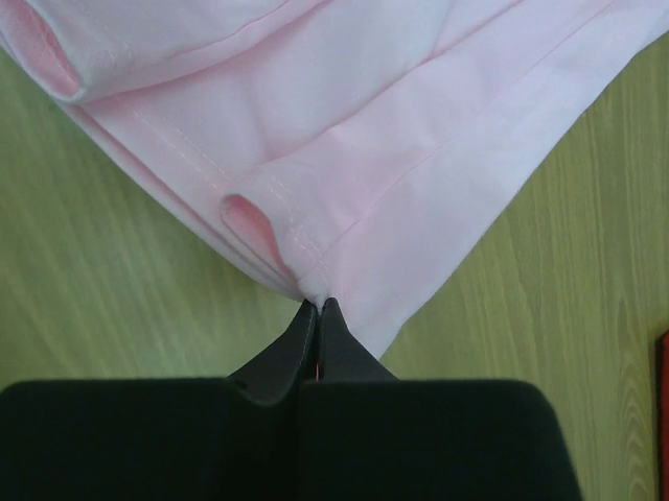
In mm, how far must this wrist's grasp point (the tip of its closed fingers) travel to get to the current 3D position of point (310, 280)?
13

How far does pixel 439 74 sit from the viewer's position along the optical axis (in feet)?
0.738

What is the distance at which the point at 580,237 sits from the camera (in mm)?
284

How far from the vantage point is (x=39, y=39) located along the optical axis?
165 millimetres

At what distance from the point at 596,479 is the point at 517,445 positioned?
406mm

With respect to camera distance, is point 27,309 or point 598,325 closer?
point 27,309

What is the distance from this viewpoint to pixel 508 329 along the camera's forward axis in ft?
0.933

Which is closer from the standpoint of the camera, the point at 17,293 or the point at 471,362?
the point at 17,293

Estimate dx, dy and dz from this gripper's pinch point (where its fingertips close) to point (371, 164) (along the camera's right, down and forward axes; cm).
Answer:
(2.4, -6.6, 6.5)

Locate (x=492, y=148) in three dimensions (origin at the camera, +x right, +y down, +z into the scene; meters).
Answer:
(0.090, -0.060, 0.237)

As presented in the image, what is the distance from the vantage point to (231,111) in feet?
0.652

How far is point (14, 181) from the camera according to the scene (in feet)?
0.643

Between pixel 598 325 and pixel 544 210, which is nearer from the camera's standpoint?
pixel 544 210

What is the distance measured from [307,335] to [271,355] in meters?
0.016

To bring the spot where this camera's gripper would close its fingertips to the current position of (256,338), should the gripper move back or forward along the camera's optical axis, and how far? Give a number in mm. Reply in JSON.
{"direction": "forward", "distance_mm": 92}

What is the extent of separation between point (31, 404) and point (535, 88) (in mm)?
278

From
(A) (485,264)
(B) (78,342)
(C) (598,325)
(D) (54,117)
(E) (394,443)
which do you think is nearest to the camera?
(E) (394,443)

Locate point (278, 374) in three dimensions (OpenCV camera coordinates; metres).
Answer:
(-0.012, 0.024, 0.082)

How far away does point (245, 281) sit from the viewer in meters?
0.233

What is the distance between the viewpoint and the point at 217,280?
0.229 metres

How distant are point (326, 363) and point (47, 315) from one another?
0.194 meters

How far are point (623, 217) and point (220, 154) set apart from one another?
0.278 meters

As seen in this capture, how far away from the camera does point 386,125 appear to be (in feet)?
0.716

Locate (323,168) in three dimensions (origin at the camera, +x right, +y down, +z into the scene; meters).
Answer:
(-0.007, -0.042, 0.203)

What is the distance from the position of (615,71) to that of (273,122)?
22.1cm

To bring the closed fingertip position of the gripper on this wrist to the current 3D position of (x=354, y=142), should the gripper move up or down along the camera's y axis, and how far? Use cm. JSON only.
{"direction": "up", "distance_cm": 7.6}

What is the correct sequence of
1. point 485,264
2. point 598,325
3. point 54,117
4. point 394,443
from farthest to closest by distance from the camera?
point 598,325, point 485,264, point 54,117, point 394,443
